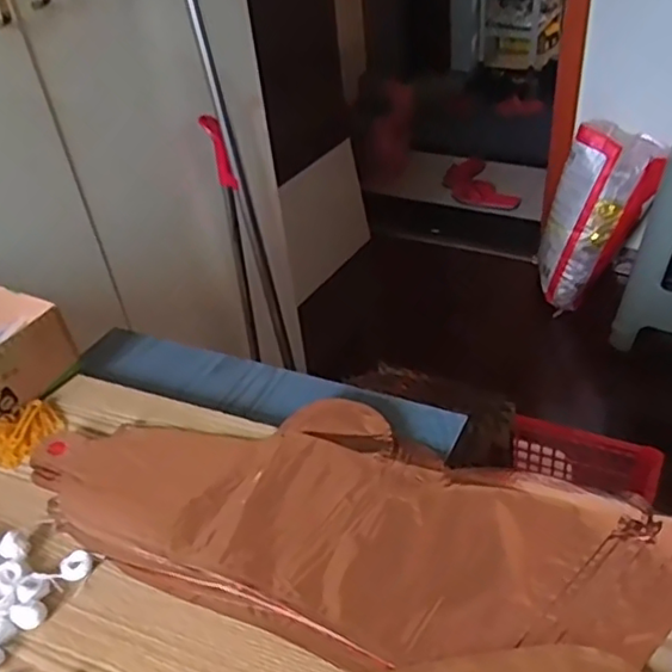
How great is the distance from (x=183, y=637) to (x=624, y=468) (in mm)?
636

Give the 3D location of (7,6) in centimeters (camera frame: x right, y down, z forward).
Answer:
(-36.7, -36.9, 85.5)

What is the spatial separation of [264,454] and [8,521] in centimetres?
19.7

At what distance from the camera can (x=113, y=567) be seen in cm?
49.7

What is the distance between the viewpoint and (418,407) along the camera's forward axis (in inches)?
24.67

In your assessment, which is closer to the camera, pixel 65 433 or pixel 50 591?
pixel 50 591

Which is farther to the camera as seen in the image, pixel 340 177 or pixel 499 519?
pixel 340 177

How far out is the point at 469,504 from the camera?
0.510 m

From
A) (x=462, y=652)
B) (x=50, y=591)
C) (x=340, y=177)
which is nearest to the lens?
(x=462, y=652)

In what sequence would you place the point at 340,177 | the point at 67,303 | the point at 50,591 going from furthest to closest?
the point at 340,177, the point at 67,303, the point at 50,591

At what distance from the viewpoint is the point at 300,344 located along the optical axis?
1.596 m

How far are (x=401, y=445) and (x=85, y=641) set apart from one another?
27.1 cm

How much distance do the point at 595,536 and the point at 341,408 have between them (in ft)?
0.775

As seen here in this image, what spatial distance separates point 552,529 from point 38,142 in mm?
789

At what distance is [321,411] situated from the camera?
0.603 m

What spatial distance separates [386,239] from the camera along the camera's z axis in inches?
97.76

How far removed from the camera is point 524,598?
1.433 ft

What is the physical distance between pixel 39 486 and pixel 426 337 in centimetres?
205.4

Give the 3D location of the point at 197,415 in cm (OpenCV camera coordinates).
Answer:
(-12.0, 7.1, 61.6)

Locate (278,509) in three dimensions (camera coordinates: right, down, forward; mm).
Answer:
(-42, 129, 514)

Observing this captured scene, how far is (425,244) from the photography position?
8.034 ft

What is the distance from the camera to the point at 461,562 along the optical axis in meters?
0.464

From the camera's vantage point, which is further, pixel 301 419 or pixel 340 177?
pixel 340 177
